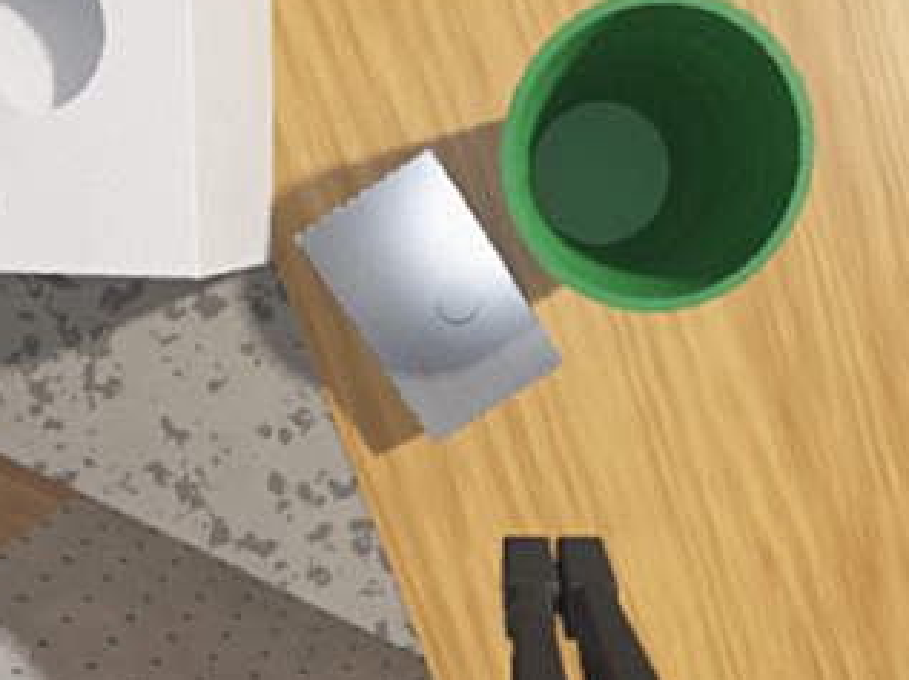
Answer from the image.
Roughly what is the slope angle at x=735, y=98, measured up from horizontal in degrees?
82 deg
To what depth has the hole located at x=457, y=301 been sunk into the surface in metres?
0.005 metres
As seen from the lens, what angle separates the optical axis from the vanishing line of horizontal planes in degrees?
82 deg
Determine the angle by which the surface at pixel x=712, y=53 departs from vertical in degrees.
8 deg
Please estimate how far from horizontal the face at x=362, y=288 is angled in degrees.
0 deg
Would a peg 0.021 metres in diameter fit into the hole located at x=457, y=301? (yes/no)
no
